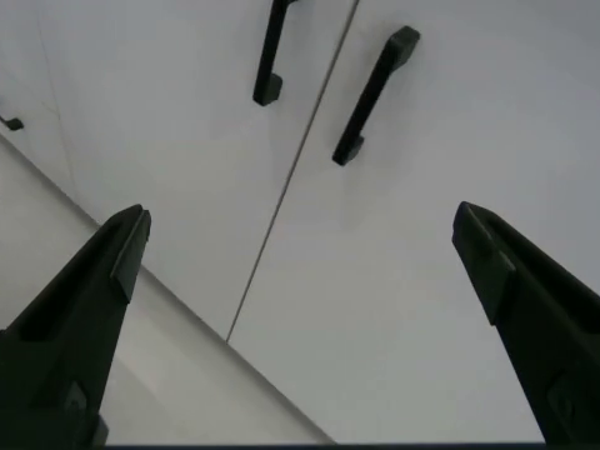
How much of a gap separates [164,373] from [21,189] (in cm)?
49.1

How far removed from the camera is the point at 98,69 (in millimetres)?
492

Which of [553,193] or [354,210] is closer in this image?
[553,193]

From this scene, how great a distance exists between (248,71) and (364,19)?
0.390ft

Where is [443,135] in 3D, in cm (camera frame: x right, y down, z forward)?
(9.3, -5.9, 27.6)

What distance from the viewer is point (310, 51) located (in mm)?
298

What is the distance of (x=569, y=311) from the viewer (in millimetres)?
88

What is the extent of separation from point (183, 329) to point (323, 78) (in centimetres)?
60.3

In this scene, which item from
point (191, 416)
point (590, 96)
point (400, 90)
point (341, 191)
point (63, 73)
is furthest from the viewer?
point (191, 416)

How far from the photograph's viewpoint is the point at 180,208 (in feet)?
1.834

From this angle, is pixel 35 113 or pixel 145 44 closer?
pixel 145 44

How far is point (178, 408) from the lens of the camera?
2.285 feet

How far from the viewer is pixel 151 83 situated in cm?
43.7

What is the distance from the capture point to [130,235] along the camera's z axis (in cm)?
10.9

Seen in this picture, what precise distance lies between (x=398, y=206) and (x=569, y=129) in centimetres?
12.7

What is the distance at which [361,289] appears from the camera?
1.371 feet

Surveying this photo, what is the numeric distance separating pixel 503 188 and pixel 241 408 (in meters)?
0.611

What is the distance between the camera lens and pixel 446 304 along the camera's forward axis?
0.362 meters

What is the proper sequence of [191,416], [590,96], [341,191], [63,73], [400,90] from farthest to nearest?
[191,416] → [63,73] → [341,191] → [400,90] → [590,96]

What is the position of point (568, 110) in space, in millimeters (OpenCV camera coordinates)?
(143, -61, 227)

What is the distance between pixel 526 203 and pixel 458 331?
5.96 inches

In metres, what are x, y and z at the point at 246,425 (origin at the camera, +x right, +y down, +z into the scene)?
(-0.094, 0.349, 0.703)

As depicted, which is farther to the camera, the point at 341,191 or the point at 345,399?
the point at 345,399
